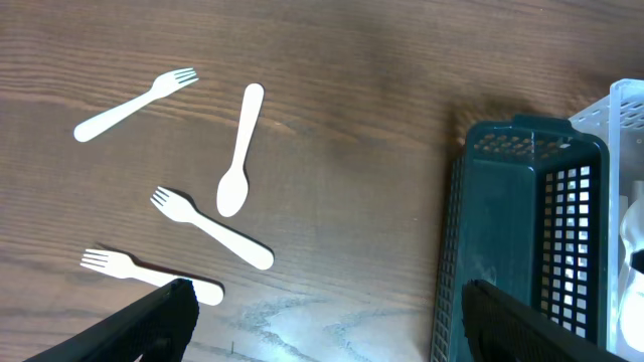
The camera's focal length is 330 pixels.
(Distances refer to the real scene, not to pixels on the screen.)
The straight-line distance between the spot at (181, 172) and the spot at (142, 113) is 4 in.
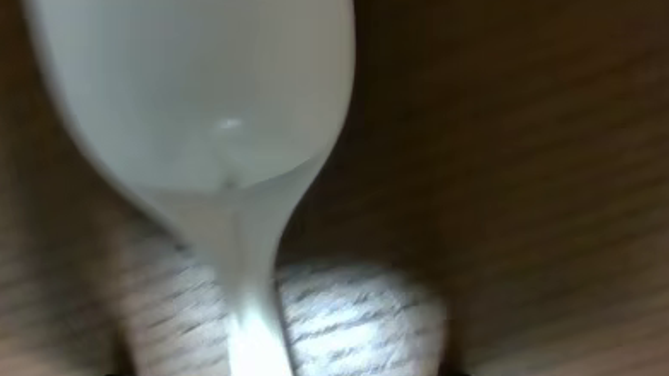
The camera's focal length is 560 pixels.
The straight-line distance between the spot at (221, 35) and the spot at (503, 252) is 2 in.
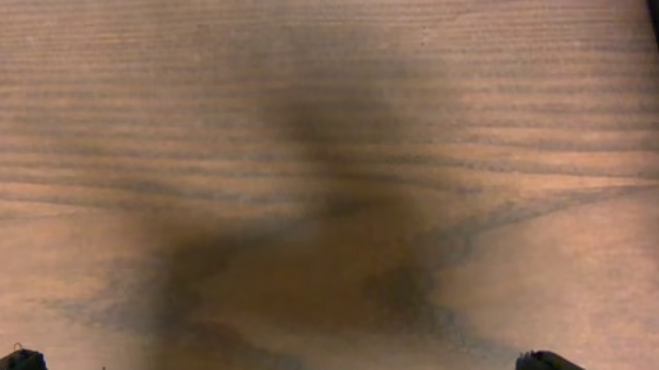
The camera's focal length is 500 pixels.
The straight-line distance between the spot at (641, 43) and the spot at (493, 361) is 6 in.
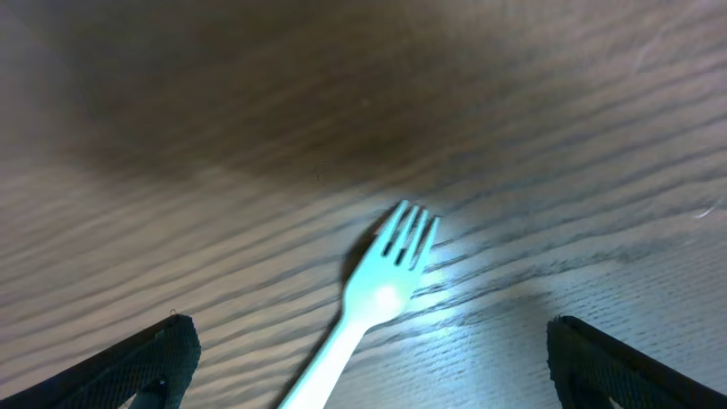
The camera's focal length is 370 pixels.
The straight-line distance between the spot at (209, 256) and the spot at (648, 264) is 8 in.
